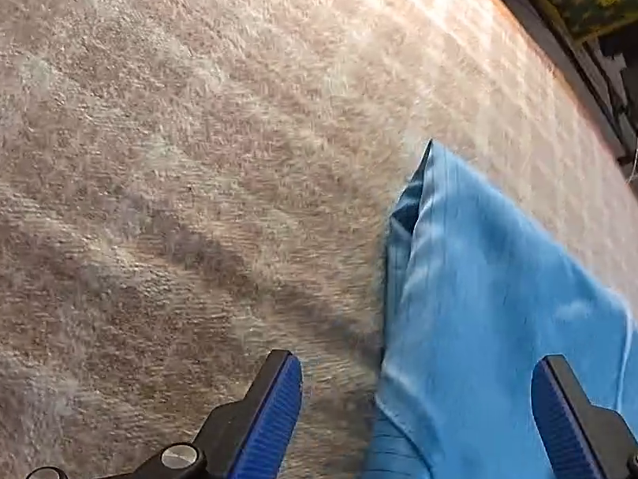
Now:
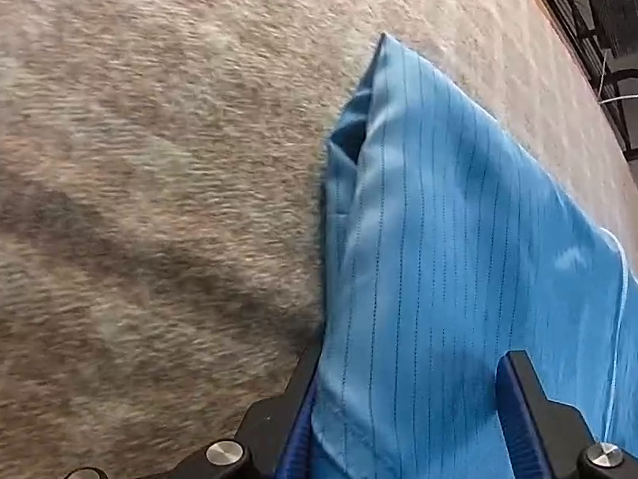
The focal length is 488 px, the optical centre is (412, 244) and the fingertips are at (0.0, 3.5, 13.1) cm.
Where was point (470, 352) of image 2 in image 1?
[493, 371]
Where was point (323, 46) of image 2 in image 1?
[386, 146]
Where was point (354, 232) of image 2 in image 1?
[409, 281]
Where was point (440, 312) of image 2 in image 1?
[466, 338]
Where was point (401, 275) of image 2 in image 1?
[439, 310]
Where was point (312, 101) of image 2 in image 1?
[379, 188]
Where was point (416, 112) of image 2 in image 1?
[453, 199]
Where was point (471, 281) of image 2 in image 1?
[489, 318]
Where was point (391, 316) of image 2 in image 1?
[432, 337]
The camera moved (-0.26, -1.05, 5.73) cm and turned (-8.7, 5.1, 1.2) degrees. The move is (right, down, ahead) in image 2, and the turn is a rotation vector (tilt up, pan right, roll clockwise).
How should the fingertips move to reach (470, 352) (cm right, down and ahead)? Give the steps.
Match in image 1: (493, 371)
Lens distortion: small
Without the rotation = (493, 371) rotated by (8.7, -5.1, -1.2) degrees = (449, 292)
Parallax in y = 292 − 352 = -60 px
Pixels from centre = 292 − 244 = 48 px
Depth = (focal length × move down − pixels from centre × move ahead) ÷ parallax = (488 × (-1.05) − 48 × 5.73) ÷ (-60) = (-512.4 − 275.04) ÷ (-60) = -787.44 ÷ (-60) = 13.1 cm
Right of the camera = (x − centre x) × depth ÷ focal length = (470 − 412) × 13.1 ÷ 488 = 1.6 cm
Down from the camera = (y − centre y) × depth ÷ focal length = (352 − 244) × 13.1 ÷ 488 = 2.9 cm
From the fingertips = (right, down, depth) − fingertips = (1.6, 2.9, 13.1) − (0.0, 3.5, 13.1) = (1.6, -0.6, 0.0) cm
Between the fingers? yes
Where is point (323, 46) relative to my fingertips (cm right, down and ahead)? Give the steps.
Match in image 1: (386, 146)
Lens distortion: too large to triangulate
Estimated depth ≈ 15.8 cm
Right of the camera ≈ -3.1 cm
Down from the camera ≈ -6.9 cm
From the fingertips = (right, down, depth) − fingertips = (-3.1, -6.9, 15.8) − (0.0, 3.5, 13.1) = (-3.1, -10.4, 2.7) cm
Between the fingers? no
